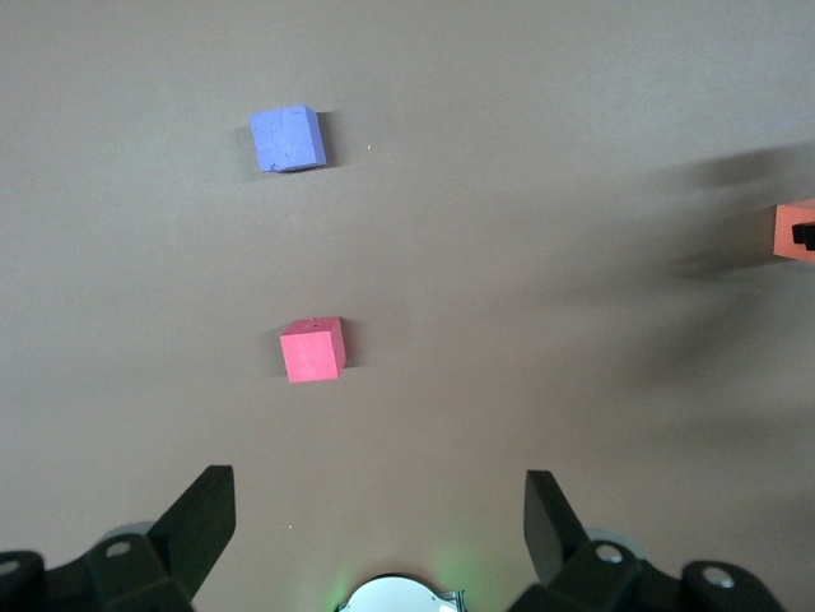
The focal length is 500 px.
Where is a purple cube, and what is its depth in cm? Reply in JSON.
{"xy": [287, 133], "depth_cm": 51.1}
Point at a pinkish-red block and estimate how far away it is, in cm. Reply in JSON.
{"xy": [312, 344], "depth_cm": 57.2}
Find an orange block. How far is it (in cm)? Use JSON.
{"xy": [793, 213], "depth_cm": 55.3}
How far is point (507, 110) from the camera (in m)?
0.55
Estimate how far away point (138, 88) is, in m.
0.56
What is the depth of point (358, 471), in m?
0.68
